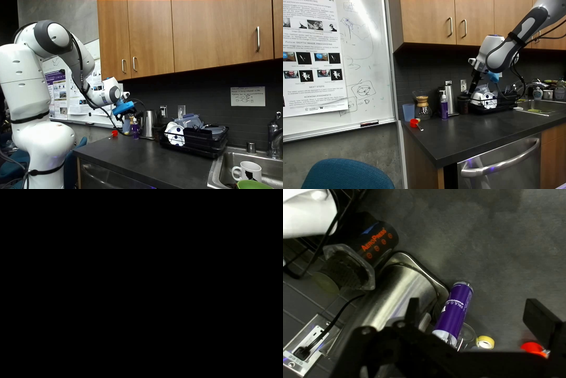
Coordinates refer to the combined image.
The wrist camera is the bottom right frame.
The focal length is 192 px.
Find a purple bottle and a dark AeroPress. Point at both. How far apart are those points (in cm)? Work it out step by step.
Purple bottle: pixel (454, 309), depth ≈ 36.3 cm
Dark AeroPress: pixel (373, 243), depth ≈ 35.2 cm
Offset in the image plane ≈ 19.3 cm
Depth offset = 36.3 - 35.2 = 1.1 cm
Total distance = √(offset in the image plane² + depth offset²) = √(19.3² + 1.1²) = 19.3 cm
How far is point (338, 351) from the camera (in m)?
0.32
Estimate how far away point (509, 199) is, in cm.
28.0
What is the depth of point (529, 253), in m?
0.32
